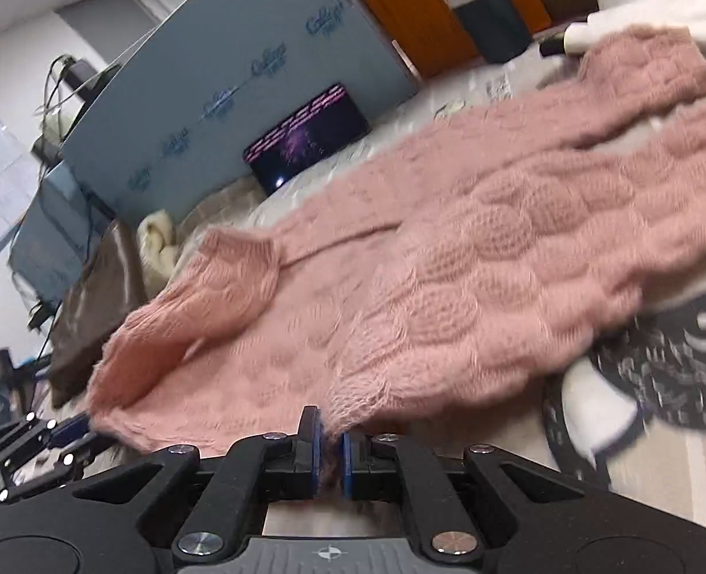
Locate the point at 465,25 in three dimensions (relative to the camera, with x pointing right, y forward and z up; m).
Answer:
(0.124, 0.391, 0.280)

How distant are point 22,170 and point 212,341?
9.083 feet

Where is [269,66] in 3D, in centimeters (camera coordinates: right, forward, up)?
(-9.8, 47.4, 27.1)

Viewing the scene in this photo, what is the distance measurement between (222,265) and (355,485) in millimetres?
223

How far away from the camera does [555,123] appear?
224 mm

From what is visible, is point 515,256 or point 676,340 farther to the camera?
point 515,256

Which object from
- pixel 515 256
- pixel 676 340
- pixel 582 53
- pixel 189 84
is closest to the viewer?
pixel 676 340

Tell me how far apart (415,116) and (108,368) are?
36.8 cm

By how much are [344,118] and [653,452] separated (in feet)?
1.561

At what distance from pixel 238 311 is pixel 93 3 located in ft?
13.758

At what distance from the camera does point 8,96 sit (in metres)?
2.008

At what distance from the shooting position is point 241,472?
0.076m

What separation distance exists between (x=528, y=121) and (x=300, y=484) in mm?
245

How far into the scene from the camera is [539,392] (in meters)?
0.132

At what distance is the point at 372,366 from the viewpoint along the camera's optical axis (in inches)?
4.96

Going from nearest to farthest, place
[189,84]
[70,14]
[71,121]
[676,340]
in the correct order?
[676,340] → [189,84] → [71,121] → [70,14]

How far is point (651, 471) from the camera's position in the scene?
9.0 cm

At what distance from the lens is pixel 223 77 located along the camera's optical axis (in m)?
0.482

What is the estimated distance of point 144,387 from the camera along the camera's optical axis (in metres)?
0.263

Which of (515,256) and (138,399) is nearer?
(515,256)

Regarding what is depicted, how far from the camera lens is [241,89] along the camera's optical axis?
1.617 ft

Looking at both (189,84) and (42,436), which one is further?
(189,84)

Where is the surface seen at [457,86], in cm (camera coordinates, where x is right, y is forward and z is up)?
(11.2, 41.5, 21.2)
